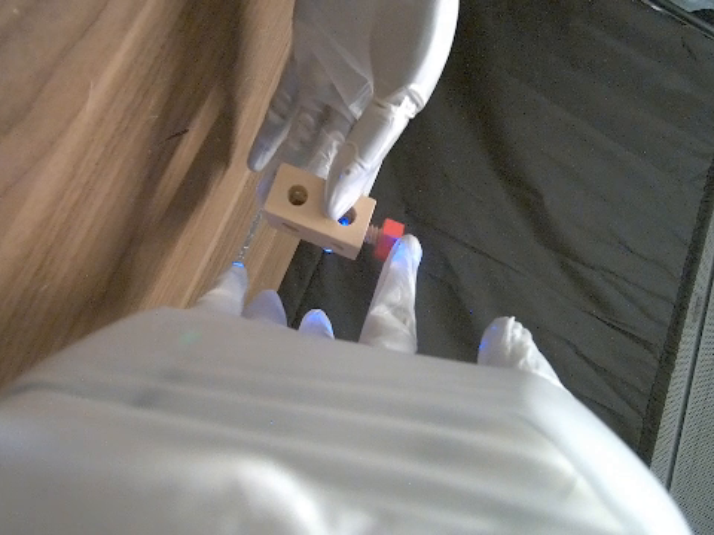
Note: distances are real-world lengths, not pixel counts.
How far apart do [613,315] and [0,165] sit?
92.1cm

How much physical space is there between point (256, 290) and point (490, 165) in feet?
1.868

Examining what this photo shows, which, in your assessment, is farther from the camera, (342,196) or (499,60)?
(499,60)

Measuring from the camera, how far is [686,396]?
1.162m

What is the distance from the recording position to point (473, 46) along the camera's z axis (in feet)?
2.630

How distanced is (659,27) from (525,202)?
577mm

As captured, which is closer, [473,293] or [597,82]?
[473,293]

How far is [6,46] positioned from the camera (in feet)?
0.402

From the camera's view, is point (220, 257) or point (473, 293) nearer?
point (220, 257)

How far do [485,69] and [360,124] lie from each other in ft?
2.527

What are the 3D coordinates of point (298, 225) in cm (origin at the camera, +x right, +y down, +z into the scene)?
(-3.4, -2.3, 19.2)

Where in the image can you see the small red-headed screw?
(390, 234)

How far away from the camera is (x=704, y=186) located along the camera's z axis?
79.3 cm

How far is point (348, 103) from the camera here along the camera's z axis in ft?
0.702

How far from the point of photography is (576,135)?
0.785m

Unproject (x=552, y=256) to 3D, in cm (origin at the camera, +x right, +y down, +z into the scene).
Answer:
(42.6, -2.1, 73.0)

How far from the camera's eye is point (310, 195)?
194mm

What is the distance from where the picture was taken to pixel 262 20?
0.270 m
